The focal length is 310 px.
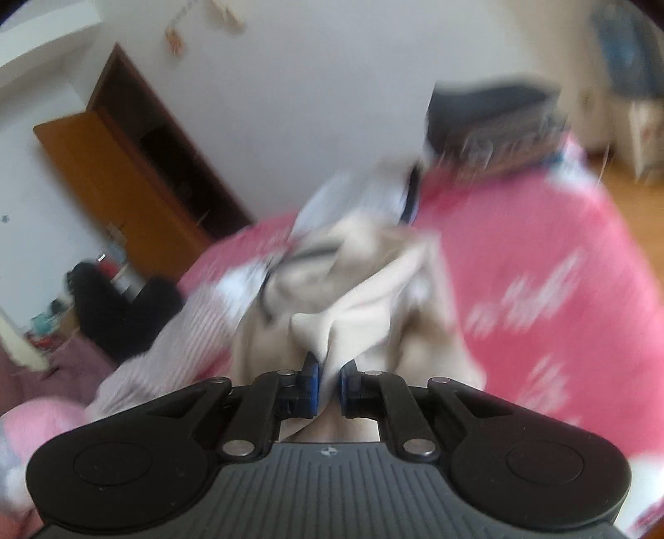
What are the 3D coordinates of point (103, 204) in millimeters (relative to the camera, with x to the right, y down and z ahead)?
(-1579, -538, 1705)

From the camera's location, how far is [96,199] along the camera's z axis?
167.1cm

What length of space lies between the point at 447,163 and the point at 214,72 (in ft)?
5.01

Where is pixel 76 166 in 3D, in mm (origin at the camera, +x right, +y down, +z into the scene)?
(-1786, -812, 1540)

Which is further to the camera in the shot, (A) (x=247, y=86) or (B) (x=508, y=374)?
(A) (x=247, y=86)

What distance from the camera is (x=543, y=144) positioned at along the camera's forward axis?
41.6cm

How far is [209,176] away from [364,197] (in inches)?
66.81

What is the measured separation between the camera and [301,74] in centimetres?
127.1

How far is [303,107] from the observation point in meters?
1.41

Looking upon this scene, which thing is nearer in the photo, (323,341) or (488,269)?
(323,341)

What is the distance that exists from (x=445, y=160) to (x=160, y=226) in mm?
2161

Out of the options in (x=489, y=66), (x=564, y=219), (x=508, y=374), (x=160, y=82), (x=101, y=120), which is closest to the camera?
(x=508, y=374)

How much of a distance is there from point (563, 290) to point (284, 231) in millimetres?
788

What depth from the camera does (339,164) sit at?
5.295 ft

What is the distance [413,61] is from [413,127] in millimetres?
338

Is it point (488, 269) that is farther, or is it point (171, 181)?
point (171, 181)

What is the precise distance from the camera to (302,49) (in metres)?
1.16

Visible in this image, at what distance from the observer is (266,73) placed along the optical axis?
1308 millimetres

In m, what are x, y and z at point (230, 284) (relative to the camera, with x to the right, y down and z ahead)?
(-0.232, 0.008, 0.711)

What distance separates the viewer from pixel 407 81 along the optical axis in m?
1.16

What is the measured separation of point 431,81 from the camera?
1.12 meters

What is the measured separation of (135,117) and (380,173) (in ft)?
7.13

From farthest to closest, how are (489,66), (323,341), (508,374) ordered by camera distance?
(489,66) → (508,374) → (323,341)
